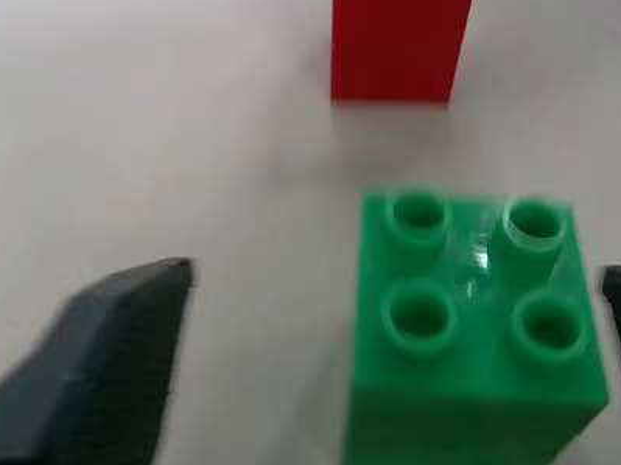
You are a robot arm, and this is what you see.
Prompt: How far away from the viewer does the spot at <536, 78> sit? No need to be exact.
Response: Approx. 17 centimetres.

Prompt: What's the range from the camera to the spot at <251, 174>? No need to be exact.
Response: Approx. 15 centimetres.

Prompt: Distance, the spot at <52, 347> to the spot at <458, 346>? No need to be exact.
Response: Approx. 5 centimetres.

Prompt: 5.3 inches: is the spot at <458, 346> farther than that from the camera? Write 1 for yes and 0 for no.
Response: 0

